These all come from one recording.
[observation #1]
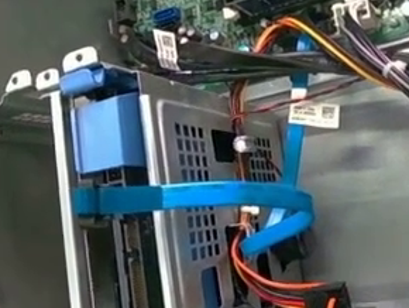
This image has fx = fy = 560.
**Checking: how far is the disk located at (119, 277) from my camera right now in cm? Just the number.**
21.4

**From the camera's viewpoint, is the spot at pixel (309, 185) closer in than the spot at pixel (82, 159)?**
no

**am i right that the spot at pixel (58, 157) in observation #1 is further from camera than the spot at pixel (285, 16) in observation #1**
no

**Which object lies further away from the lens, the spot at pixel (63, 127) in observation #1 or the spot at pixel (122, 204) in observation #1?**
spot at pixel (63, 127) in observation #1

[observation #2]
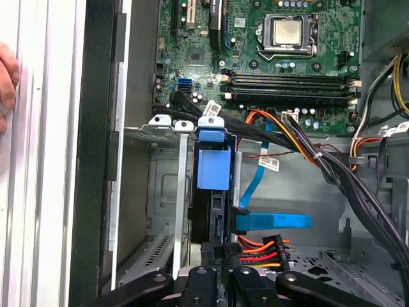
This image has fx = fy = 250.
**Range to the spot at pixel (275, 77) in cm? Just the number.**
30.1

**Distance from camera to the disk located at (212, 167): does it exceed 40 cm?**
no

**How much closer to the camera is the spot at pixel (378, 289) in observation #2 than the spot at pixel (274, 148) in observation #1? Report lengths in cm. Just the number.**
7.9

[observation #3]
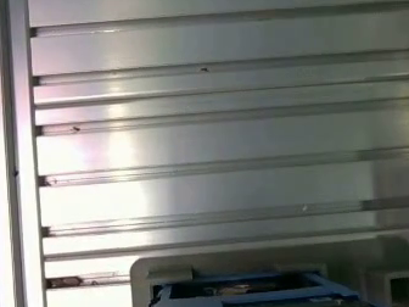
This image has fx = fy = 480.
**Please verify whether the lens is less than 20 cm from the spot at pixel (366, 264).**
no

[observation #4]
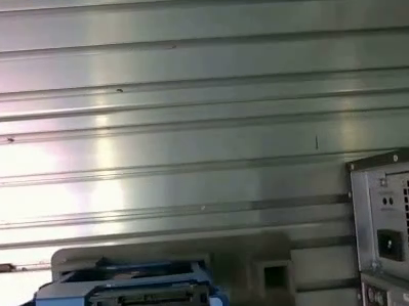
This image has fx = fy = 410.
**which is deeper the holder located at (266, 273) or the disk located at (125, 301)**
holder

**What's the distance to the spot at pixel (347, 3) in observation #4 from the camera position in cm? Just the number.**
41.4

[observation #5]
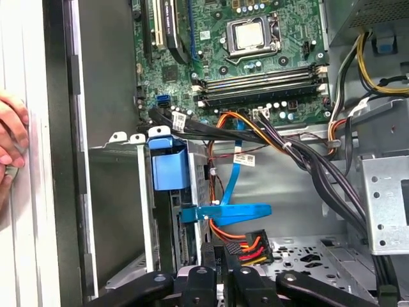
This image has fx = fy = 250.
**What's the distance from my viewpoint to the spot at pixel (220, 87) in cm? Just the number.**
32.4

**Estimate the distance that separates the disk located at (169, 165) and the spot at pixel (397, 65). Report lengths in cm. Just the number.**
30.4

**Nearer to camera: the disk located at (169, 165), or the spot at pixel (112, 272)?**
disk located at (169, 165)

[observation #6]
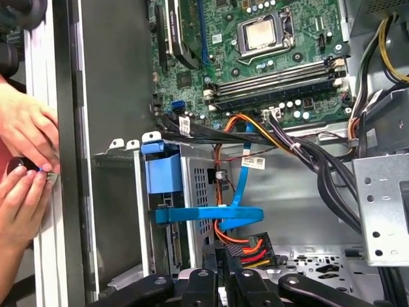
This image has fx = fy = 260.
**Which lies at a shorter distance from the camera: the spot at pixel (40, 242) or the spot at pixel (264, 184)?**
spot at pixel (264, 184)

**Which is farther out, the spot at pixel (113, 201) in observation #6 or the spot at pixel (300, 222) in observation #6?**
spot at pixel (300, 222) in observation #6

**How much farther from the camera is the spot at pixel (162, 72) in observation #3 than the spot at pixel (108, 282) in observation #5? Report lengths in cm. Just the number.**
18.0

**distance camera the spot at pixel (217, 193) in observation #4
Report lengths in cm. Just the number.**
38.1

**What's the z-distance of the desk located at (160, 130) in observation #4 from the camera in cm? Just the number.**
38.4

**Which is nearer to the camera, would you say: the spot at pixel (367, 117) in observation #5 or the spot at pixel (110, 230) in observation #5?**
spot at pixel (367, 117) in observation #5

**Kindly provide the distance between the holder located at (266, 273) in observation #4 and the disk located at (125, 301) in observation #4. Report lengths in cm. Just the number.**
16.4

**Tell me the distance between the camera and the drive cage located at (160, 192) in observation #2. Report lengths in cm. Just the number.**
32.5

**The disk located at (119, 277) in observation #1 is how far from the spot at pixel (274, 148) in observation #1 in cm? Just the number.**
13.2

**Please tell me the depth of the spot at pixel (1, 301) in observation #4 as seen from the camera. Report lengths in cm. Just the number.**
35.2

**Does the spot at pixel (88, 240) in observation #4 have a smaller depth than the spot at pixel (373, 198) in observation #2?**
no

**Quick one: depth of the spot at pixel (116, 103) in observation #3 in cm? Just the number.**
38.6

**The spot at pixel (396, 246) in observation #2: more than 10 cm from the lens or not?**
yes

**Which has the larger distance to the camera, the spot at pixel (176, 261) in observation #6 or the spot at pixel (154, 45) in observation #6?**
spot at pixel (154, 45) in observation #6

